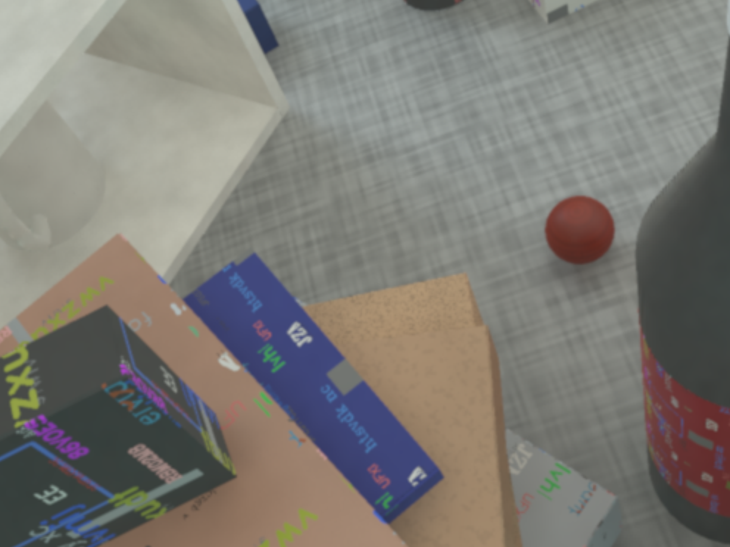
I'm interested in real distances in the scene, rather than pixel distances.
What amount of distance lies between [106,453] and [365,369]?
0.368 ft

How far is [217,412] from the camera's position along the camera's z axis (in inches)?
13.40

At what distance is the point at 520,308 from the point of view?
0.52 meters

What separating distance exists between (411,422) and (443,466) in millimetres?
21

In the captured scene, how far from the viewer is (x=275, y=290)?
1.261ft

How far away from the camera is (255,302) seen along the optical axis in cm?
38.4

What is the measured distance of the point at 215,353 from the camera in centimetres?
35.3

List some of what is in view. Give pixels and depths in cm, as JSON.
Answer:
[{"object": "box", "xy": [64, 447], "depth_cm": 27.4}, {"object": "ball", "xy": [579, 230], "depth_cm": 49.2}]

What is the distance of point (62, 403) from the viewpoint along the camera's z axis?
26.0 cm

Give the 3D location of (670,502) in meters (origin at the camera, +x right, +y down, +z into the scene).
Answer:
(0.134, 0.100, 0.428)

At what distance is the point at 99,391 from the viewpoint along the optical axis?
26.0 centimetres

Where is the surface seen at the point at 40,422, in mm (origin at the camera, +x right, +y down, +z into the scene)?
(-85, 39, 261)

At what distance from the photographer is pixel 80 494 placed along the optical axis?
0.30 meters
